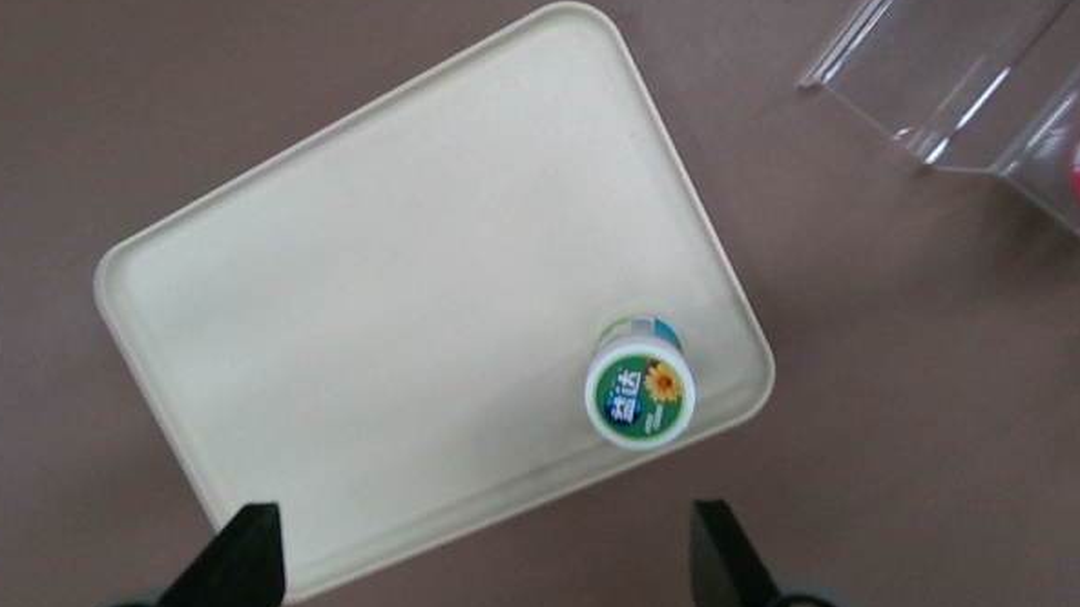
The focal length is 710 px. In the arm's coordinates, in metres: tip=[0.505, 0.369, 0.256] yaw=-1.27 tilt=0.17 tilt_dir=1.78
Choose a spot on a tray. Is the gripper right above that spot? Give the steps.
Tray: pixel (404, 303)
Spot straight below the gripper: (599, 307)
Error right in the picture ≈ -0.118 m
Error up in the picture ≈ 0.002 m
Picture right, in the arm's axes = (cos(yaw), sin(yaw)) = (cos(-1.27), sin(-1.27)) = (0.296, -0.955)
Picture up, in the arm's axes = (-sin(yaw), cos(yaw)) = (0.955, 0.296)
Move = error right · picture right + error up · picture up = -0.118 · (0.296, -0.955) + 0.002 · (0.955, 0.296) = (-0.033, 0.113) m
Target = tip + move = (0.505, 0.369) + (-0.033, 0.113) = (0.472, 0.482) m
Distance to move = √((-0.033)² + 0.113²) = 0.118 m
Lined up (within 0.02 m)? 0.118 ≥ 0.02, so no
